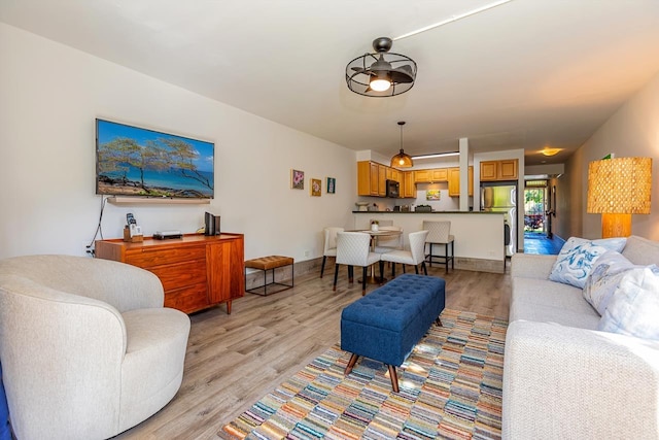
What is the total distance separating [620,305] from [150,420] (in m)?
2.33

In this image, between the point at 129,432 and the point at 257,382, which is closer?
the point at 129,432

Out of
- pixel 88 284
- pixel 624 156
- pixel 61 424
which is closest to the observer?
pixel 61 424

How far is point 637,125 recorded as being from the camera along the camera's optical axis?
3500mm

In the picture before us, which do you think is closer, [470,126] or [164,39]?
[164,39]

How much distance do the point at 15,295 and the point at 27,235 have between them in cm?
143

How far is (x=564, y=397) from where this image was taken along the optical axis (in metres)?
0.99

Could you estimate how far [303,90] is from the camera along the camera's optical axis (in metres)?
3.39

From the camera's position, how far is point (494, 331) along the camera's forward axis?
2.72 meters

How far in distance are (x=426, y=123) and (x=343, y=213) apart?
8.46ft

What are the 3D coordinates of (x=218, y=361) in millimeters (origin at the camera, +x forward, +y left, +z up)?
(2230, 834, -1063)

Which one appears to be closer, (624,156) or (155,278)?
(155,278)

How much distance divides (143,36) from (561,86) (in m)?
4.14

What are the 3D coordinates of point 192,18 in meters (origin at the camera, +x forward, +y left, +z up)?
(2.12, 0.98, 1.44)

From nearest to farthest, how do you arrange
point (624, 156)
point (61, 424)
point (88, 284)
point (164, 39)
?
point (61, 424)
point (88, 284)
point (164, 39)
point (624, 156)

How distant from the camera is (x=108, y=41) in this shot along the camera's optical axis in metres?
2.43

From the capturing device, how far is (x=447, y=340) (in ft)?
8.35

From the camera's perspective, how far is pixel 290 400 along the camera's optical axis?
5.83 ft

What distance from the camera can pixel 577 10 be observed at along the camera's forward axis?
2039 mm

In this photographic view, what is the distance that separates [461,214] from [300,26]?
4.71 meters

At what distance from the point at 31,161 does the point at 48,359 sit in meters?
1.87

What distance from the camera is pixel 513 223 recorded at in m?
6.57

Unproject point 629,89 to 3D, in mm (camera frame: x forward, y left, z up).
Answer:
(3393, -3441, 1499)
